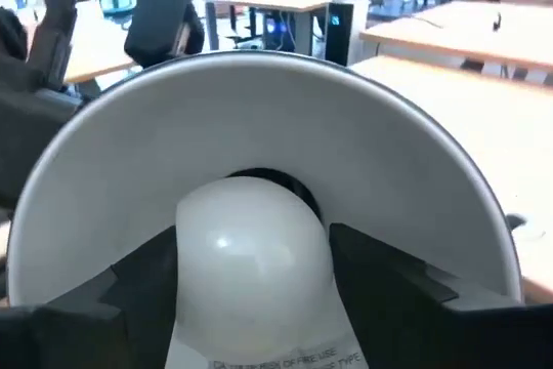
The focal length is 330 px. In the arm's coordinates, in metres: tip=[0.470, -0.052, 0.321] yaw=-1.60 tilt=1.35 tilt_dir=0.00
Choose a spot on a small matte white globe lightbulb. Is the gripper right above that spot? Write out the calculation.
Small matte white globe lightbulb: pixel (254, 261)
Going straight down, the gripper lands at: (269, 241)
Offset right in the picture ≈ -0.004 m
Offset up in the picture ≈ -0.018 m
Picture right, in the arm's axes = (cos(yaw), sin(yaw)) = (cos(-1.60), sin(-1.60)) = (-0.029, -1.000)
Picture up, in the arm's axes = (-sin(yaw), cos(yaw)) = (1.000, -0.029)
Move = offset right * picture right + offset up * picture up = -0.004 * (-0.029, -1.000) + (-0.018) * (1.000, -0.029) = (-0.018, 0.005) m
New position = tip + move = (0.470, -0.052) + (-0.018, 0.005) = (0.452, -0.047) m
Length of the move = sqrt((-0.018)^2 + 0.005^2) = 0.019 m
Lined up (within 0.02 m)? 0.019 < 0.02, so yes
